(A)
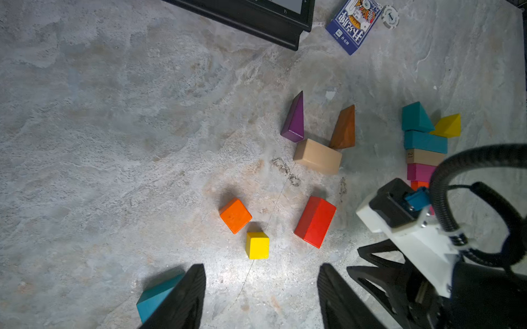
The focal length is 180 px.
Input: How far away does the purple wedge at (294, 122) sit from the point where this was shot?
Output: 9.7 in
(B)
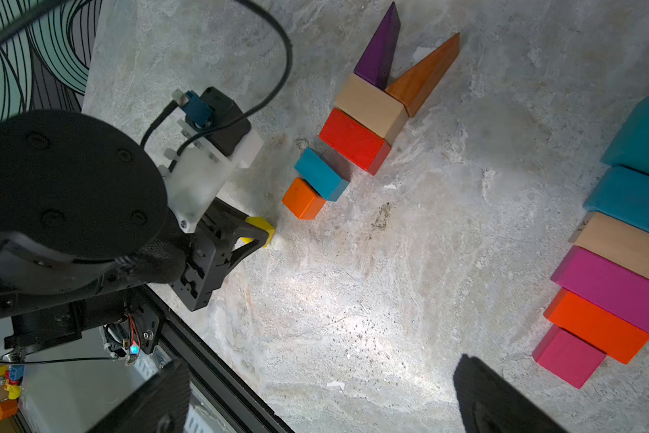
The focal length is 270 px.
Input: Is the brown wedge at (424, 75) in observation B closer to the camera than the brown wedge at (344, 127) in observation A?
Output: yes
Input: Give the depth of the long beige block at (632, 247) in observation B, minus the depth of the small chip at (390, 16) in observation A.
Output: -6.1 in
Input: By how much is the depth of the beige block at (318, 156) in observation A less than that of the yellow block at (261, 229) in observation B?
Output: 1.5 in
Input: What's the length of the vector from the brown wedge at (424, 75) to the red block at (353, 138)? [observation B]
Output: 2.8 in
